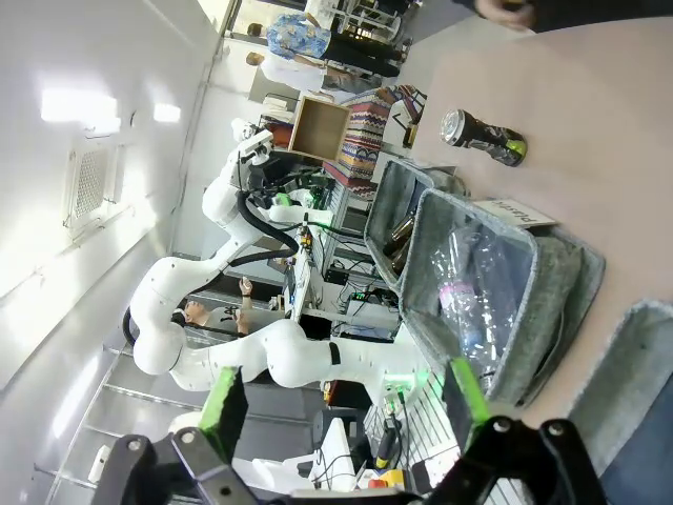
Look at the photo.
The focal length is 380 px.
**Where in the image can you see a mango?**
Mango not found.

**Checking: how far is the surface at <401, 338> from the surface at <561, 142>, in cm? Roughly is fine.**
About 73 cm.

**Checking: how far is the dark can @ <483, 134> from my camera right now, in cm? Roughly is fine.**
About 49 cm.

**The surface at <525, 98> is how far from the surface at <60, 73>, in cm? Roughly is fine.**
About 254 cm.

